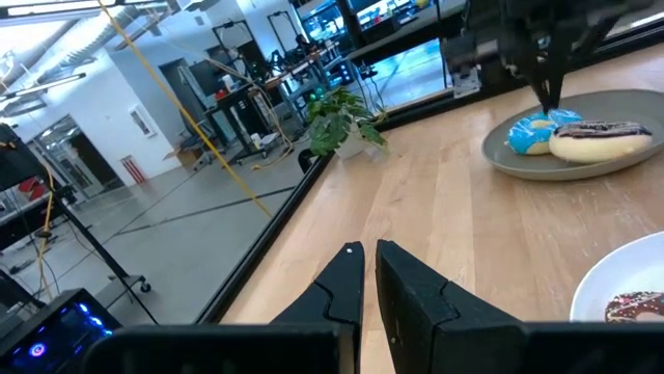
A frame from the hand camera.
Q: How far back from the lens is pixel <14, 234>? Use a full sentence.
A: The depth of pixel <14, 234> is 2.12 m.
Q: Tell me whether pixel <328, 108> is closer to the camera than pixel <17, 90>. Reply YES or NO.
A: YES
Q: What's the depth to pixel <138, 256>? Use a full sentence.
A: The z-distance from the camera to pixel <138, 256> is 3.35 m.
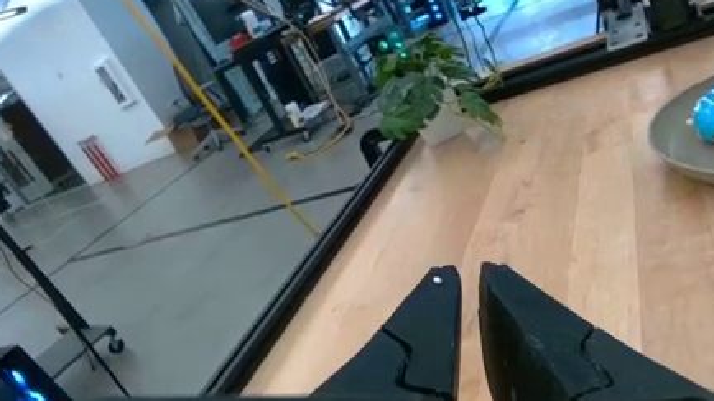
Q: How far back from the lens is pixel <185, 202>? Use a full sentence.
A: The depth of pixel <185, 202> is 4.59 m.
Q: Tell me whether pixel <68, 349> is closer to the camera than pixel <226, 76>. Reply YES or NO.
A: YES
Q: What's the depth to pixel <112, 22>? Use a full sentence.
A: The z-distance from the camera to pixel <112, 22> is 5.30 m.
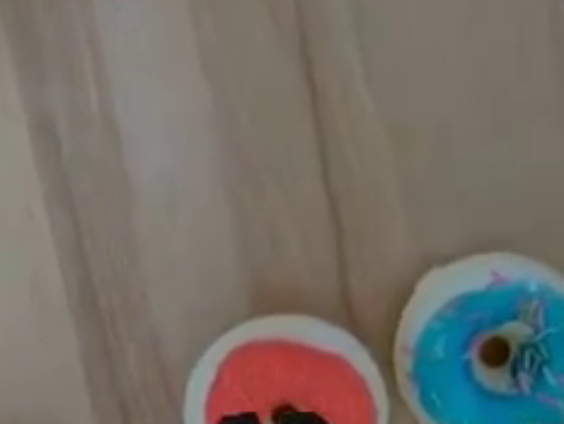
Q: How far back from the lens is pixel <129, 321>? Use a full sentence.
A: The depth of pixel <129, 321> is 0.20 m.
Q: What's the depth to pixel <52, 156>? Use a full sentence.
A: The z-distance from the camera to pixel <52, 156> is 0.20 m.
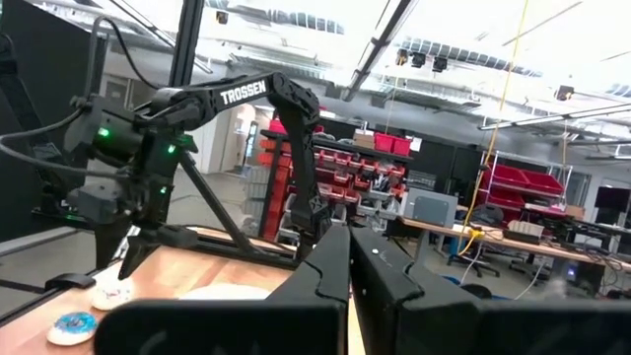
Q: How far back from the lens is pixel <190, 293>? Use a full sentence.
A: The depth of pixel <190, 293> is 0.51 m.
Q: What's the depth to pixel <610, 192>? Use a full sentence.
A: The z-distance from the camera to pixel <610, 192> is 3.39 m.
